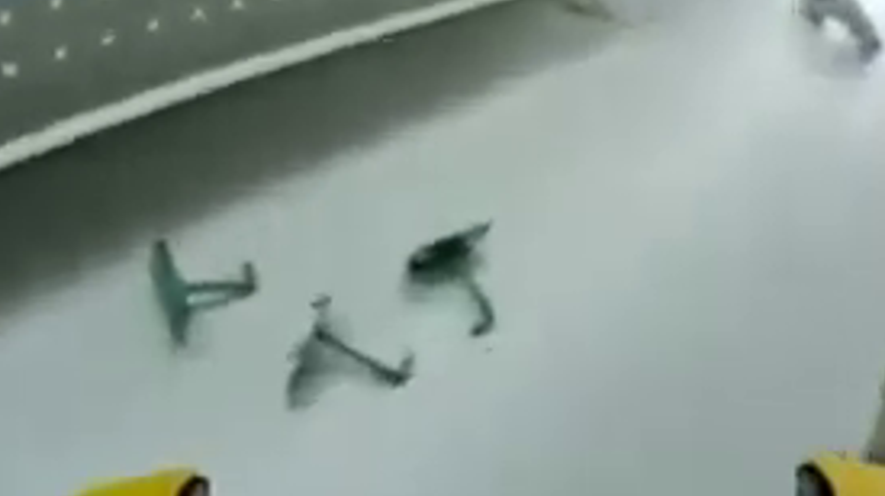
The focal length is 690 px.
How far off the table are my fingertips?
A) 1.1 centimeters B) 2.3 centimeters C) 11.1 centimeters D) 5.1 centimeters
C) 11.1 centimeters
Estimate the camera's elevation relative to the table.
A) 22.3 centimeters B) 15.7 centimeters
A) 22.3 centimeters
